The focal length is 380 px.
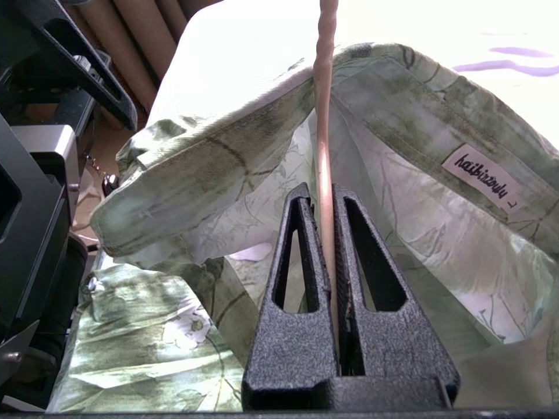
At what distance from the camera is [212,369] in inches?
10.88

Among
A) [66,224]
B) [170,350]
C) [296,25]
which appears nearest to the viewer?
[170,350]

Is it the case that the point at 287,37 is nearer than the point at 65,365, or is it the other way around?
the point at 65,365

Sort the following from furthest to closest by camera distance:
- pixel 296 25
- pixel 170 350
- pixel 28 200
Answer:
pixel 296 25, pixel 28 200, pixel 170 350

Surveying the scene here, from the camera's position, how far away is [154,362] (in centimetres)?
29.3

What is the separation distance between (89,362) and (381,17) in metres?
0.553

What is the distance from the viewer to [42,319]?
1.446 feet

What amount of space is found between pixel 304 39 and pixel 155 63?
3.350 feet

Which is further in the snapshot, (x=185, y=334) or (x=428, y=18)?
(x=428, y=18)

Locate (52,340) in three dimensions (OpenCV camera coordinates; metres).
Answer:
(-0.274, 0.158, 0.460)

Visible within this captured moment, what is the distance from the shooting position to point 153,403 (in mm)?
273

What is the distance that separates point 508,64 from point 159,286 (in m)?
0.431

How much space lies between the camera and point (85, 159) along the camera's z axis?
0.546 metres

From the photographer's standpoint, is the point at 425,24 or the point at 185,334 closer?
the point at 185,334

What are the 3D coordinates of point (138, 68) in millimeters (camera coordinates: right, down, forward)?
(-506, -508, 1369)

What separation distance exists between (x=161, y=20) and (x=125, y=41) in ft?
0.464

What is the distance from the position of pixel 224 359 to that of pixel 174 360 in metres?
0.042

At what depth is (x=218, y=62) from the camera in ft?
1.743

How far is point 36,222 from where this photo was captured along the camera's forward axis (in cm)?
42.0

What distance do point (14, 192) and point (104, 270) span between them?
132 millimetres

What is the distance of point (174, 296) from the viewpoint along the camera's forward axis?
0.321 m

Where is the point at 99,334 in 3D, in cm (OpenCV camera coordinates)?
(-15.2, 10.6, 32.0)

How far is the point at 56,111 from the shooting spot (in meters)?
0.561
